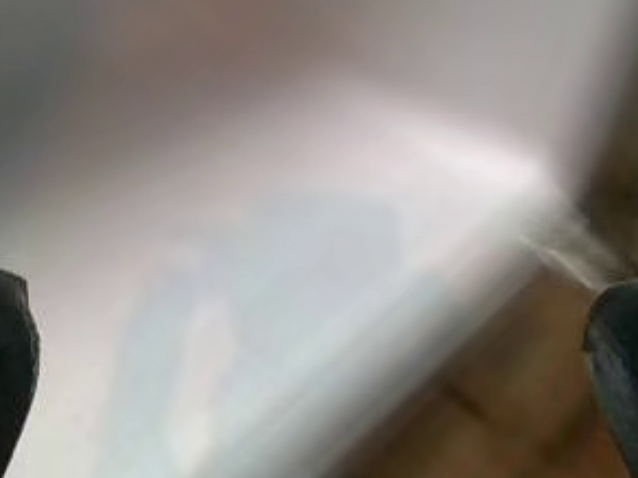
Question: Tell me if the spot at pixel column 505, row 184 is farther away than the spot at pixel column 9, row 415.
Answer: Yes.

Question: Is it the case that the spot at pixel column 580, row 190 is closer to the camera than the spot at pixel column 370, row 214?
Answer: No.

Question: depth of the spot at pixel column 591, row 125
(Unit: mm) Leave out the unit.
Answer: 338

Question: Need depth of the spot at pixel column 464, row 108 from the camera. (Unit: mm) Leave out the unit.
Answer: 354

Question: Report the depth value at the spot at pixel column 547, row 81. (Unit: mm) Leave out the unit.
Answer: 337

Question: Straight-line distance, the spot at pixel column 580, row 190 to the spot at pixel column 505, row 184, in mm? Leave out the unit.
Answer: 45

